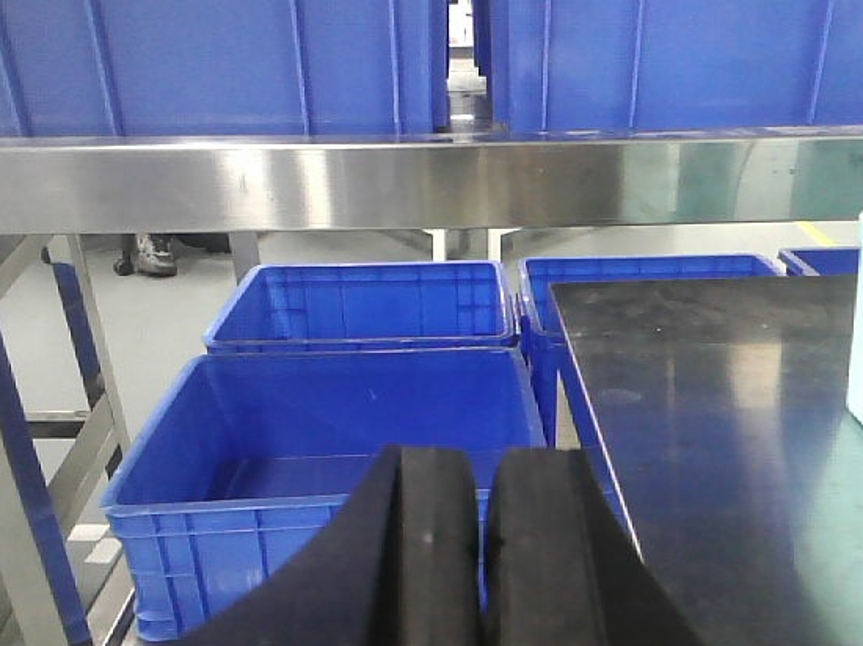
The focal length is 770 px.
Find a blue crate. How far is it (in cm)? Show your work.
Position in the image: (418, 304)
Edge pixels: (222, 309), (510, 304)
Span in the image = √((510 − 222)² + (309 − 304)²) = 288 px
True span ≈ 42.2 cm
Depth = focal length × true span / span in the image = 770 × 42.2 / 288 = 112.8 cm
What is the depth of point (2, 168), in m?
0.49
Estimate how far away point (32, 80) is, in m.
0.56
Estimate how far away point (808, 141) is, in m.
0.56
